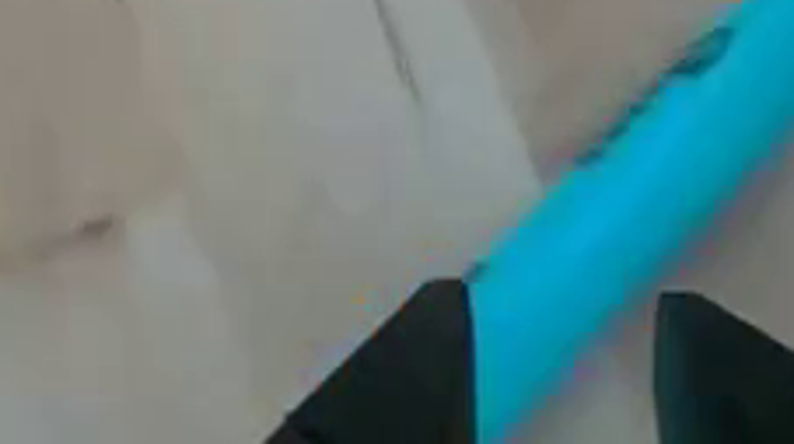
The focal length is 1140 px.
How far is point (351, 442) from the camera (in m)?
0.072
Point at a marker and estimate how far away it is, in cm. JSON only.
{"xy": [697, 131], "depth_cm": 13.4}
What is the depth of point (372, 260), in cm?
14.9
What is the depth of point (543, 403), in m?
0.145
